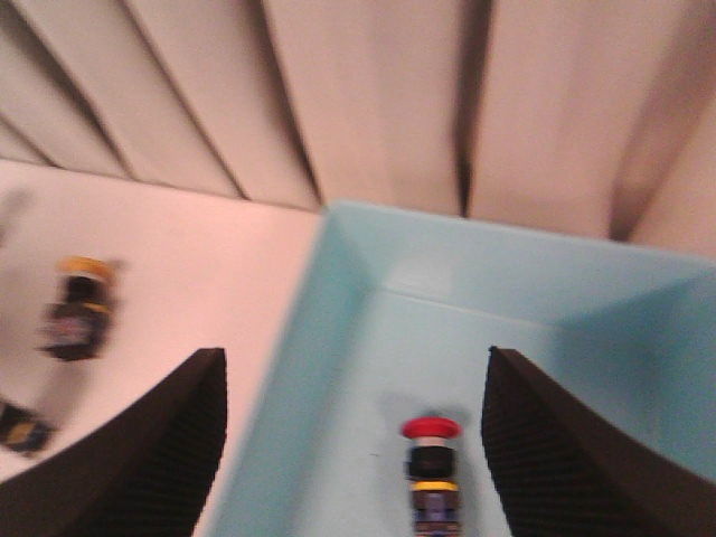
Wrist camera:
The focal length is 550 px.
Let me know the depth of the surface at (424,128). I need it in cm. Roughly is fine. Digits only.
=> 36
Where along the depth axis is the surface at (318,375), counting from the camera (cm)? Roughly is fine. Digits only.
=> 37
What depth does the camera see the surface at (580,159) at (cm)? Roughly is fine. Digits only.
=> 35
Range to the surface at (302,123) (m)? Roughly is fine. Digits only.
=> 0.39
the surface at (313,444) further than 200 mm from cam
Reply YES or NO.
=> YES
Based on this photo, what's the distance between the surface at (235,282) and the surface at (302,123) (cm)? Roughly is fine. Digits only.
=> 15
